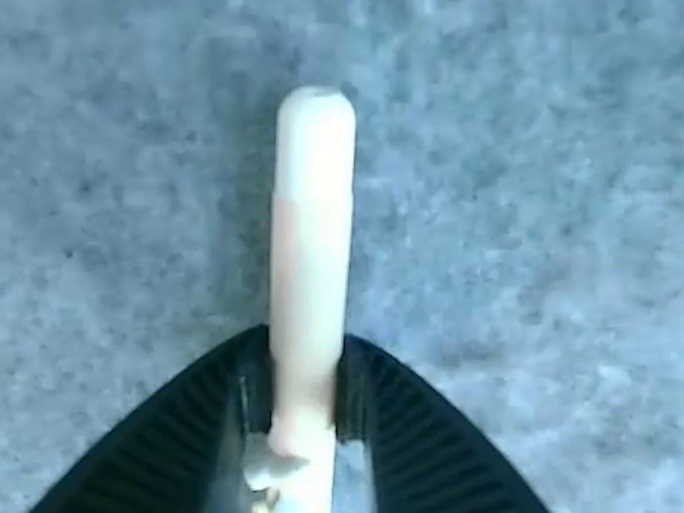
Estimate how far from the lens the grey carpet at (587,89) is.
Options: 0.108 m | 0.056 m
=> 0.108 m
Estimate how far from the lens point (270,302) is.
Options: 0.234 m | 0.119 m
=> 0.119 m
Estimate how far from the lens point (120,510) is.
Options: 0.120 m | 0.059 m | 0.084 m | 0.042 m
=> 0.084 m
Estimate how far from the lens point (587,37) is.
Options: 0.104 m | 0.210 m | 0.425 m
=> 0.104 m
